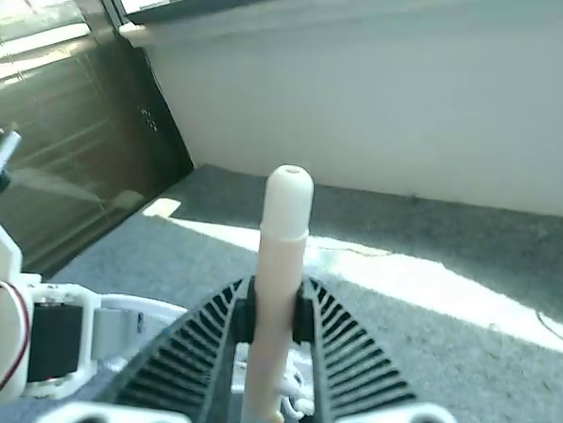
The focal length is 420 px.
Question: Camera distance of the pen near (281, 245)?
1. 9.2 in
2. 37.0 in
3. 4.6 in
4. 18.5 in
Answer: 3

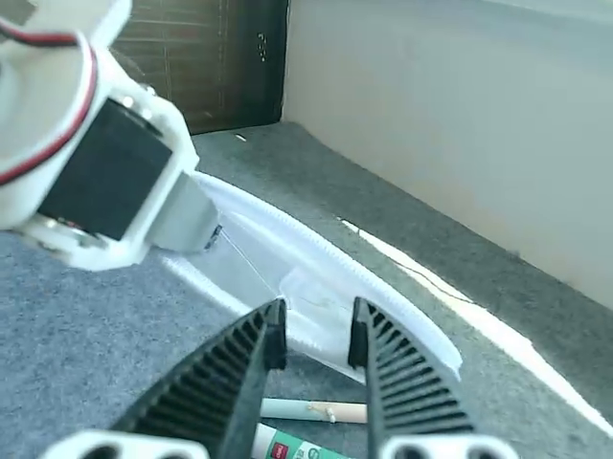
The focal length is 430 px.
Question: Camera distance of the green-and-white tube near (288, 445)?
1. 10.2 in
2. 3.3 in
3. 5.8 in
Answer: 1

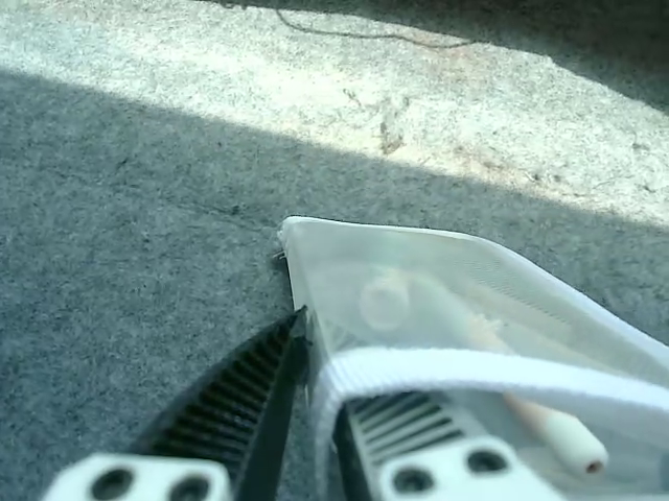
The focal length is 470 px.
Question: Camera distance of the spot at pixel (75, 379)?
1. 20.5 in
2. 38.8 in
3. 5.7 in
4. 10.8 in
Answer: 4

